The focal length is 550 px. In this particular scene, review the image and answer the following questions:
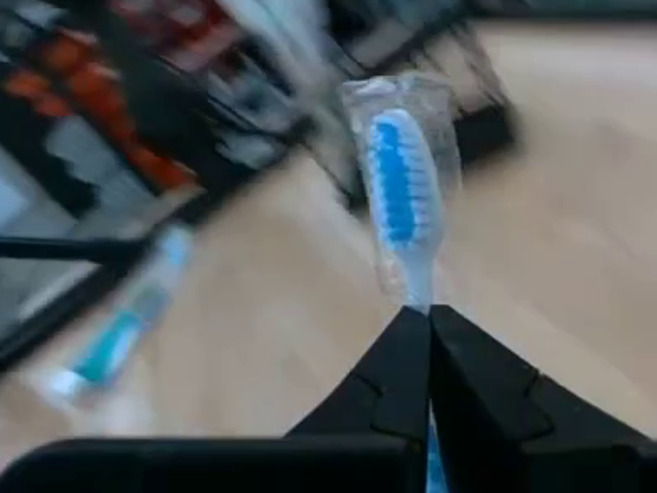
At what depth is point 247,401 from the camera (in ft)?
1.195

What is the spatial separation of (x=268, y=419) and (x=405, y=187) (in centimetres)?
26.4

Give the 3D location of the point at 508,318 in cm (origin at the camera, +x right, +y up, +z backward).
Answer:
(9.7, -3.9, -28.4)

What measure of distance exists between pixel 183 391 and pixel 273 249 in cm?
14.9

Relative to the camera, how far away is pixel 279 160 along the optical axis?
0.671 m

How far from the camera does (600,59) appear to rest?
417 millimetres

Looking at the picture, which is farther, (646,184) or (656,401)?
(646,184)

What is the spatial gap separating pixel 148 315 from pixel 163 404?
0.489 feet

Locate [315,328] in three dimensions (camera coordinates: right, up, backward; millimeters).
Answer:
(-8, -57, -379)

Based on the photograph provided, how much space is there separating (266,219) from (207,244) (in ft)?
0.279

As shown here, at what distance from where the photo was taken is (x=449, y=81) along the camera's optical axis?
0.556 metres

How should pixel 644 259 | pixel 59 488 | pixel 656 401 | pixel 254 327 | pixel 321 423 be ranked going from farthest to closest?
pixel 254 327, pixel 644 259, pixel 656 401, pixel 321 423, pixel 59 488

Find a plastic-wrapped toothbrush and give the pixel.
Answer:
(400, 196)

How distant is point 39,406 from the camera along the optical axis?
548 mm

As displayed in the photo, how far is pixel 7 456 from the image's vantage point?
19.94 inches

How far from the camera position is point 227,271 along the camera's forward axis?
52.5 centimetres

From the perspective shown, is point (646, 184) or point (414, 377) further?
point (646, 184)

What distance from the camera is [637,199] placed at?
0.289 meters
